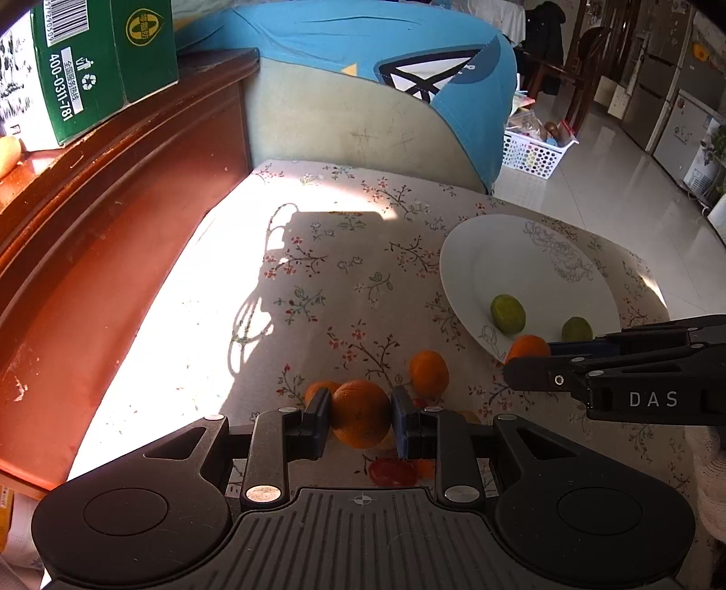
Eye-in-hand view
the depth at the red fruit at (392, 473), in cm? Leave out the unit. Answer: 19.4
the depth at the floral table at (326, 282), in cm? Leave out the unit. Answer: 30.0
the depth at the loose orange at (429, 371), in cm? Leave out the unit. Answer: 22.7
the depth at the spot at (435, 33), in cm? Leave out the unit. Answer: 25.5
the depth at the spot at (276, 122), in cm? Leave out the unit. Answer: 37.1
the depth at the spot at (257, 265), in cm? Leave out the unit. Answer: 30.6
